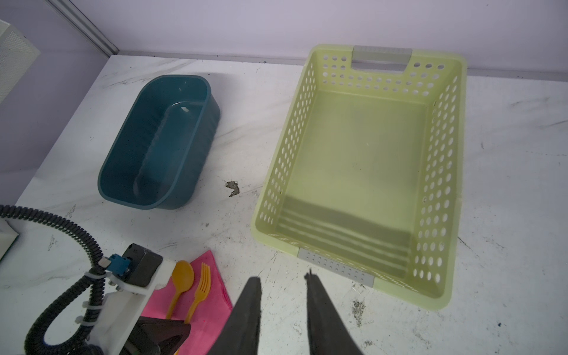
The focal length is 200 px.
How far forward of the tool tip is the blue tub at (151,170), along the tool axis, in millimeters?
303 mm
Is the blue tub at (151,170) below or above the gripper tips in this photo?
Above
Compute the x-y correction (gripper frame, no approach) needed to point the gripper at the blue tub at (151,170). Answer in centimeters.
Left: 25.8 cm and down: 9.3 cm
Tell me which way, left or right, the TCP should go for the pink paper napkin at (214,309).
Left
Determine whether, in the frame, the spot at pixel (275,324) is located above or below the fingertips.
Below
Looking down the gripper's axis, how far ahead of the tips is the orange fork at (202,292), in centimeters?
13.4 cm
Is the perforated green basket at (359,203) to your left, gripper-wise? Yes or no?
No
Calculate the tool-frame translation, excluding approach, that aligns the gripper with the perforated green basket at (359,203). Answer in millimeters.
Right: 123 mm and down: 89 mm
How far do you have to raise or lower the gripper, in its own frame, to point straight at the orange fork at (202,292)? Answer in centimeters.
Down: 20.4 cm
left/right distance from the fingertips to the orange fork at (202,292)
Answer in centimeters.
Left: 11.7 cm
